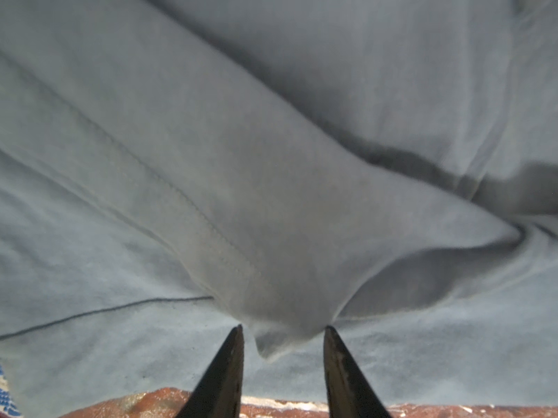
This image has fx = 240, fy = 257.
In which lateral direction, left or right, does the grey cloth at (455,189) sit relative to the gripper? right
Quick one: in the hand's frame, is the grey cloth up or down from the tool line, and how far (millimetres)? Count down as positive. -55
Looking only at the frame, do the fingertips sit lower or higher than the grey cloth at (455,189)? lower
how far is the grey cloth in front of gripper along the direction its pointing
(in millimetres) 17
